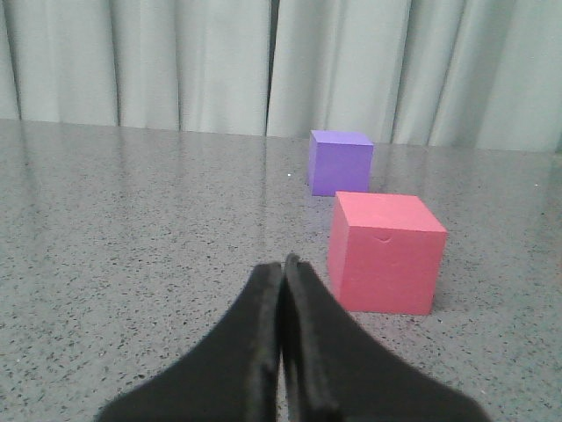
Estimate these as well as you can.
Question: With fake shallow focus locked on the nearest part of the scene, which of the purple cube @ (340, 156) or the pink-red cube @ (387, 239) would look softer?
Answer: the purple cube

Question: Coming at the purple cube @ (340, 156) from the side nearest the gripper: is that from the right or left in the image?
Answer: left

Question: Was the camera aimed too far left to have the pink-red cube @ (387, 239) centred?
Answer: yes

